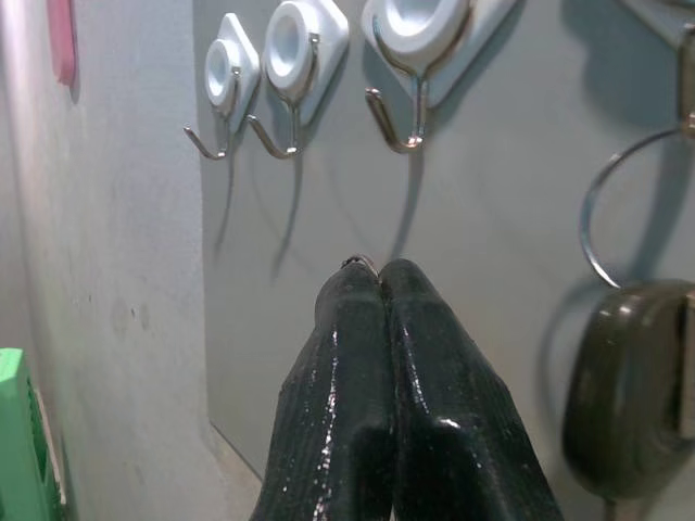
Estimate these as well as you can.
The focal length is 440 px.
Input: Is point (x=472, y=168) at a shallower depth than point (x=109, y=128)? Write 1 for yes and 0 for no.
Output: 1
Input: I need to know: is point (x=156, y=366) over 7 inches from the camera? Write 1 for yes and 0 for no.
Output: 1
Input: Distance of point (x=657, y=74) from the lens (inches)?
Output: ~3.1 inches
Input: How far does point (x=52, y=167) lie from the point of view of this shot (inches)?
Output: ~30.5 inches
